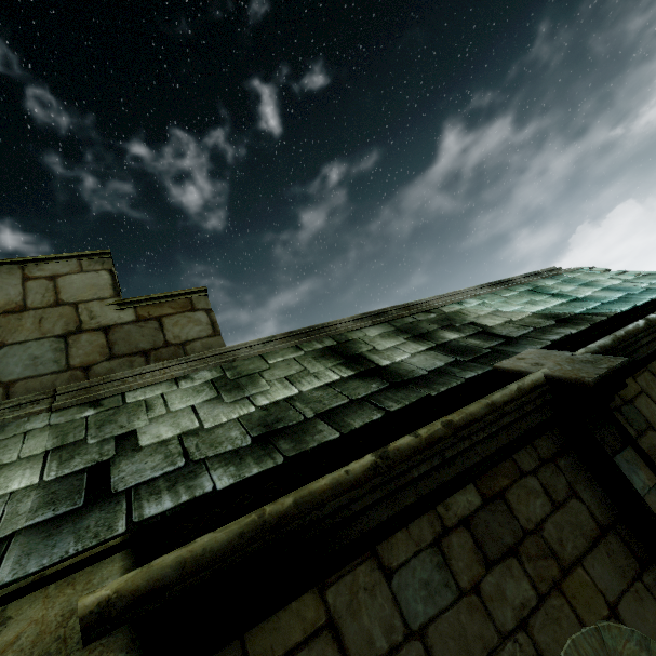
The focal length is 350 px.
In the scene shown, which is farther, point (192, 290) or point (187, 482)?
point (192, 290)

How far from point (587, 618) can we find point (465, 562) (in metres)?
0.85

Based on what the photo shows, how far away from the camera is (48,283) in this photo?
12.7 feet

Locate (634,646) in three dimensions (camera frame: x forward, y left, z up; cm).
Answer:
(207, -188, -195)

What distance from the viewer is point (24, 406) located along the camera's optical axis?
3.04 metres

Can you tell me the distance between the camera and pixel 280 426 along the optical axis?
258 centimetres

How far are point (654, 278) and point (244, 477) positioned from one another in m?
7.79

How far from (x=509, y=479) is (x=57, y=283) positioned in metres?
4.82

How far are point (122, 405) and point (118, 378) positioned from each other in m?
0.53

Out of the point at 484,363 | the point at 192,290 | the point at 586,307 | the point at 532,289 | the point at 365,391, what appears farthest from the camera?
the point at 532,289

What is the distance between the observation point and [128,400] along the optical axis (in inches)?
119

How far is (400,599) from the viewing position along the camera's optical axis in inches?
73.2

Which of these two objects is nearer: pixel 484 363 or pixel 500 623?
pixel 500 623

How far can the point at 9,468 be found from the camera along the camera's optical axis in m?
2.34

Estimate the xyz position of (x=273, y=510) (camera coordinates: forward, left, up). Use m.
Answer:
(1.69, 0.26, -0.90)

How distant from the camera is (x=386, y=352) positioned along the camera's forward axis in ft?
12.4

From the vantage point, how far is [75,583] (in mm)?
1595

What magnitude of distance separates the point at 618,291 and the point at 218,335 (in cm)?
618

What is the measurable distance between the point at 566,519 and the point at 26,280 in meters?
5.51

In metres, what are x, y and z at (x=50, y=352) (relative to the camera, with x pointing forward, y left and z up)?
(3.49, 2.76, -0.25)

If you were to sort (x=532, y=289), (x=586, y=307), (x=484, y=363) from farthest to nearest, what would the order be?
(x=532, y=289)
(x=586, y=307)
(x=484, y=363)

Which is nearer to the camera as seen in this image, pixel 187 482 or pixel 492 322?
pixel 187 482

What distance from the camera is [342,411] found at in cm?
271
